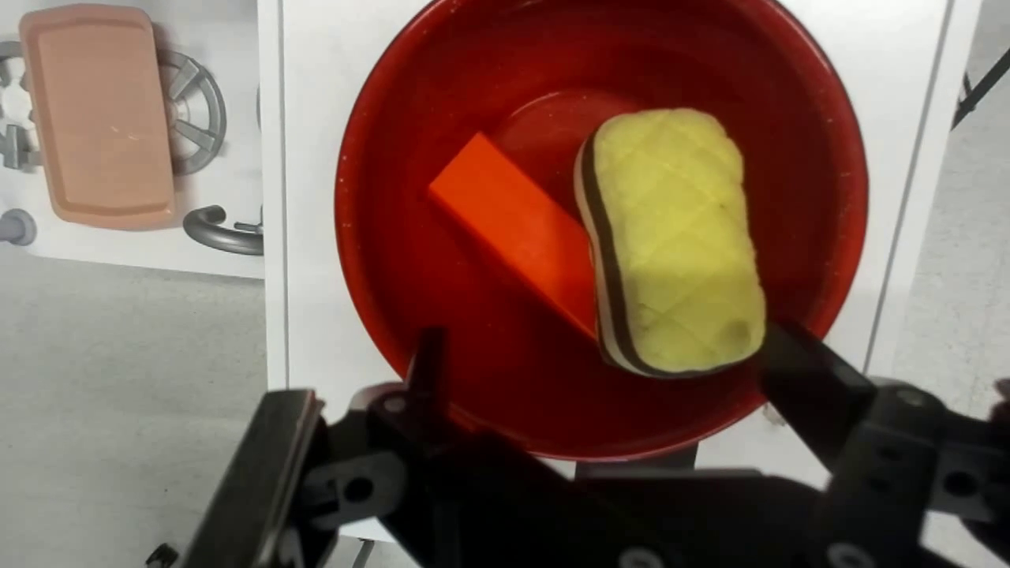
[request] The arm must reach the yellow plushy, starting from the orange block at (492, 198); which direction across the image is that, left or right?
[reply] right
[request] If the arm adds an item to the left end of the row formed by the orange block at (492, 198) and the yellow plushy, which one does it go next to, the yellow plushy or the orange block at (492, 198)?
[reply] the orange block
